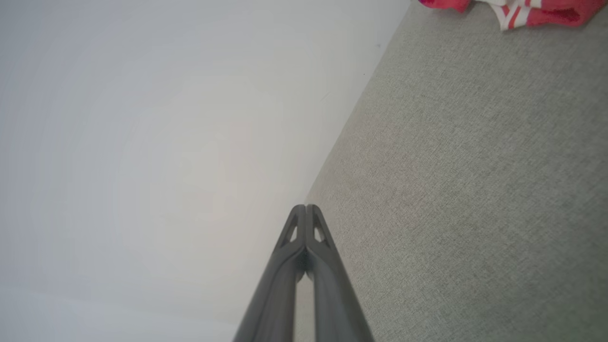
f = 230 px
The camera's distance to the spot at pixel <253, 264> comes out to 757 millimeters.
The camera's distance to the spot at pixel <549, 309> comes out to 101 millimeters.
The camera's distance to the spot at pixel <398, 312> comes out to 174 millimeters.
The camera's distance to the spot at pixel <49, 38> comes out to 410 millimeters.
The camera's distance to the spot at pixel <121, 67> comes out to 456 millimeters.
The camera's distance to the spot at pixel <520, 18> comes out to 147 millimeters.
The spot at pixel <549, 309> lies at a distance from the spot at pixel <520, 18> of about 174 millimeters.
